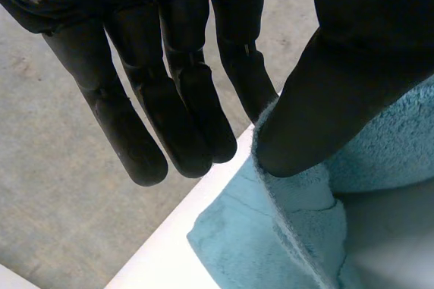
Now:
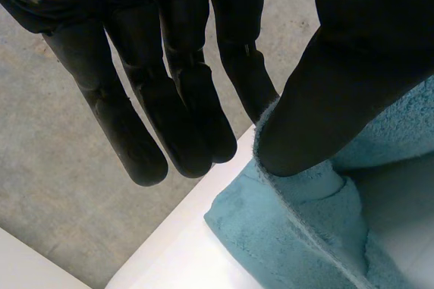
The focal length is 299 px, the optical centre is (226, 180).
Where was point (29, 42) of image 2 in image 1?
[9, 62]
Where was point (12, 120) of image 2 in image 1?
out of view
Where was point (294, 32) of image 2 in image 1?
[276, 49]
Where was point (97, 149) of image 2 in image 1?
[80, 167]
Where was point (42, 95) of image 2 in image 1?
[23, 114]
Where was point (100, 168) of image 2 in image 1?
[83, 186]
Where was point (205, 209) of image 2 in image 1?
[188, 228]
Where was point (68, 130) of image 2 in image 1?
[50, 149]
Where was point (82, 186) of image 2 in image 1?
[64, 205]
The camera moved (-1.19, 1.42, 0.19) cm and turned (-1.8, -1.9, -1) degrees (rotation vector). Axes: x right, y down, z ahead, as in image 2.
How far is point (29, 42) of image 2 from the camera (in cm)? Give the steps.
Same point in image 1: (9, 62)
Lens distortion: small
Without the rotation = (9, 62) rotated by (1.8, 1.9, 1) degrees = (23, 50)
Parallax in y = 50 - 42 = 8 px, too small to triangulate
Depth ≈ 56.4 cm
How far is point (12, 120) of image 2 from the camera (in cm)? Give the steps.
Same point in image 1: out of view, so can't triangulate
Depth ≈ 57.6 cm
